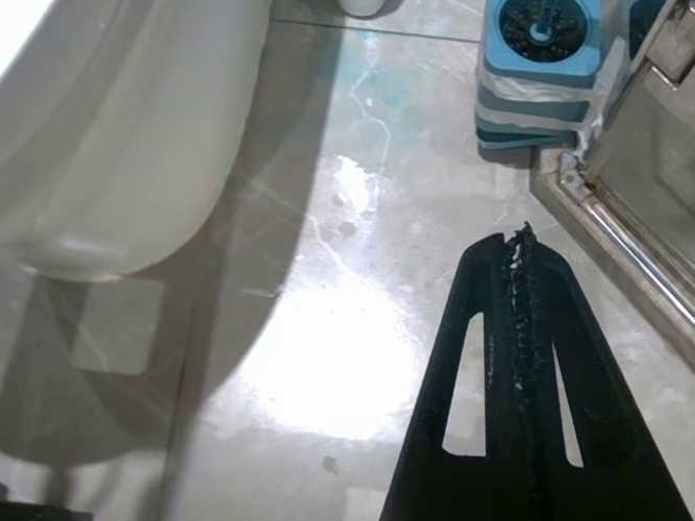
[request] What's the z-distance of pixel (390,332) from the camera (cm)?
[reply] about 68.3 cm
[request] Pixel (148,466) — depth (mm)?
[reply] about 660 mm
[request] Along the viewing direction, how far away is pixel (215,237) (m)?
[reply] about 0.727 m
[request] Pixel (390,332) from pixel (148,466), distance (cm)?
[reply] about 26.5 cm
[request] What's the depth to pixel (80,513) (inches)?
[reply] about 25.6 in
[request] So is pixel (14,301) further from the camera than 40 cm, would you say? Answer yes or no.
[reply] yes
